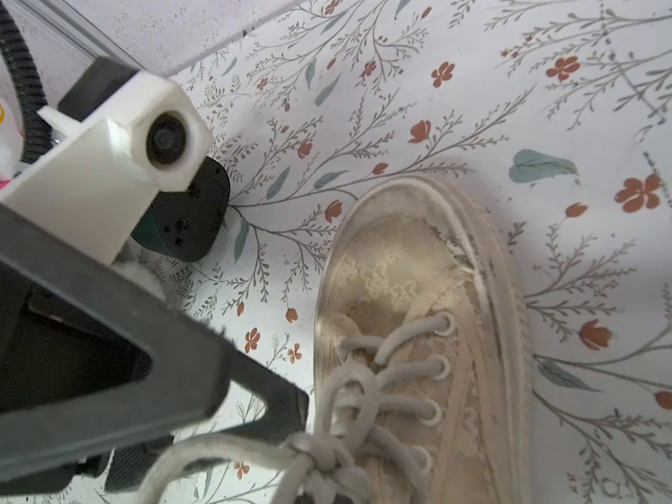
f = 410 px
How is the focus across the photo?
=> The shoe and the pattern are fairly clear, though the picture is a little soft, especially on the gripper parts close to the camera.
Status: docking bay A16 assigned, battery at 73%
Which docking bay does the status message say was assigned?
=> The assigned docking bay is A16.
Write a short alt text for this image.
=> A scuffed beige lace-up sneaker on a floral-patterned surface beside a black and white gripper.
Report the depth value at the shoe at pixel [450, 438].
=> 5.2 inches.
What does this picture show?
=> A worn, pale canvas shoe with its laces tied sits on a white surface patterned with flowers and leaves, with black and white gripper parts at the left and one lace near the gripper.
